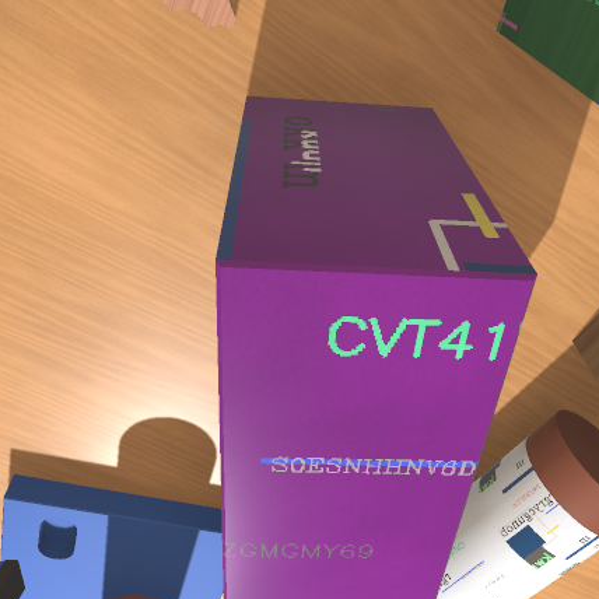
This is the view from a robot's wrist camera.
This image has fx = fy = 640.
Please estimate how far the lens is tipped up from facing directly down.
32 deg.

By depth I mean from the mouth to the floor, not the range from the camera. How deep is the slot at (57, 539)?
0.8 cm.

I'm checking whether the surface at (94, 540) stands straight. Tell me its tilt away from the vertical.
90 deg.

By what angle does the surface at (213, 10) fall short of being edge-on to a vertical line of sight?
90 deg.

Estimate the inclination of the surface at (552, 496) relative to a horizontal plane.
52 deg.

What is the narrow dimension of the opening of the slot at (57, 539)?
1.4 cm.

